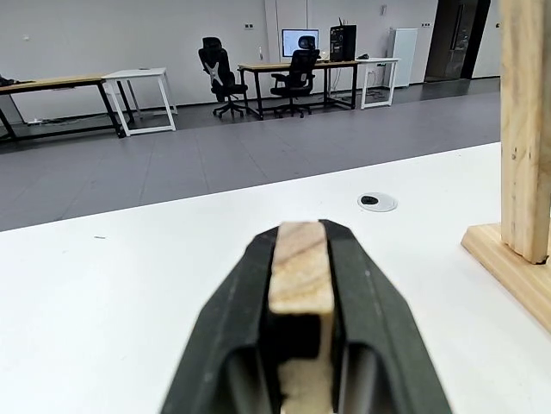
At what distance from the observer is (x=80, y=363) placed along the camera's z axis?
0.212 m

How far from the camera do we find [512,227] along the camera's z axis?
0.249m

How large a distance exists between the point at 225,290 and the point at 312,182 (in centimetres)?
42.7

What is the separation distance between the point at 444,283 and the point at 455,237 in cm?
9.3

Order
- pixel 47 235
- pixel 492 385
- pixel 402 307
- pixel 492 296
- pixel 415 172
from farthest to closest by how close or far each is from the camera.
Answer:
pixel 415 172, pixel 47 235, pixel 492 296, pixel 492 385, pixel 402 307

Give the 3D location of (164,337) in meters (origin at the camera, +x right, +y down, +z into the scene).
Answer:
(-0.111, 0.103, 0.230)

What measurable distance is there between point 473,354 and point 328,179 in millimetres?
344

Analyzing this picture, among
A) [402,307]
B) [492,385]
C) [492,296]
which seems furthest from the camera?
[492,296]

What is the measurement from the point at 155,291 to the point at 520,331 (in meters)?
0.340

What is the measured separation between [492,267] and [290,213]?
0.250 meters

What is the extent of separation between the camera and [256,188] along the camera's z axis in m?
0.466

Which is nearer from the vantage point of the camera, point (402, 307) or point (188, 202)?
point (402, 307)

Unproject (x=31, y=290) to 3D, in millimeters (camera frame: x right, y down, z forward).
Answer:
(-280, 76, 280)

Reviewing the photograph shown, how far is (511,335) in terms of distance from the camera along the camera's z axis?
213 mm

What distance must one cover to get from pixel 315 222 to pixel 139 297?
0.258 metres

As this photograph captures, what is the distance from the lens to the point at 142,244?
34.3cm

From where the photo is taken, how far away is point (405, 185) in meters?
0.455

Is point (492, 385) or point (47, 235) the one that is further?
point (47, 235)

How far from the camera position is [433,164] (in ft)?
1.720

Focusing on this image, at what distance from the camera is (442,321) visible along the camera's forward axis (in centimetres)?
22.9

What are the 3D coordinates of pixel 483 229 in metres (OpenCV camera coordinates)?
(0.222, 0.011, 0.300)

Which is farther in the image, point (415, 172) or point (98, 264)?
point (415, 172)

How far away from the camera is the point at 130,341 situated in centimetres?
22.7
